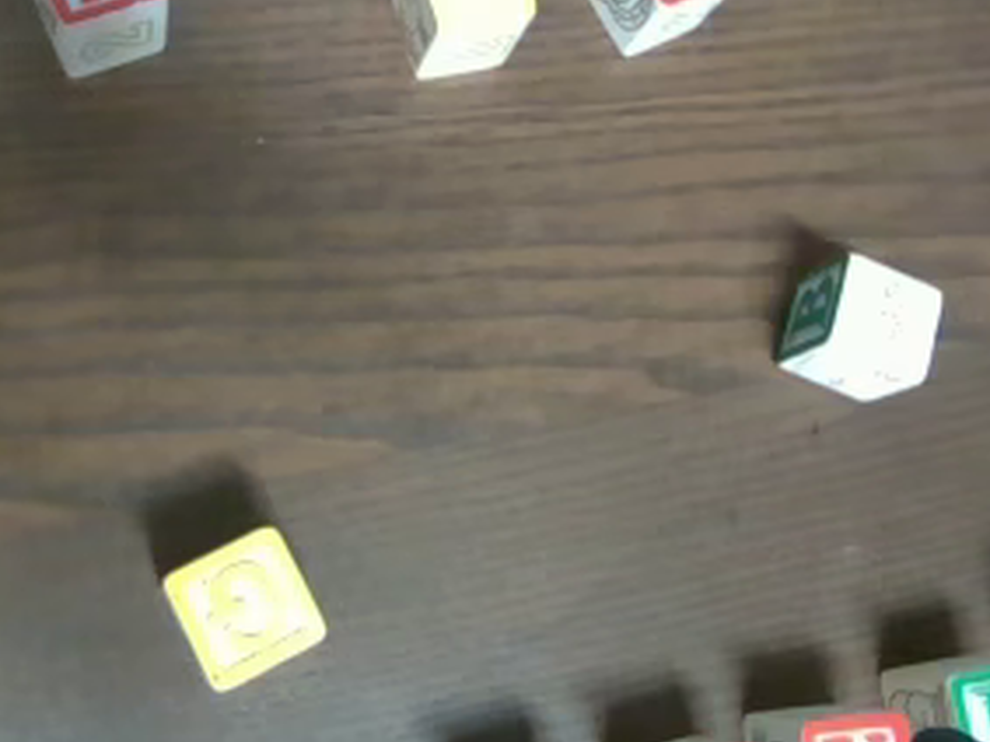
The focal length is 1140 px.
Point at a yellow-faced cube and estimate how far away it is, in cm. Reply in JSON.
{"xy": [246, 614], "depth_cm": 27.1}
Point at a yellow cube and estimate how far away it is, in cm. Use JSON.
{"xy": [467, 1], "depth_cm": 31.3}
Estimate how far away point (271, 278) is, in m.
0.320
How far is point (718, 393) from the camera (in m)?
0.336
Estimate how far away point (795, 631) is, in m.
0.325
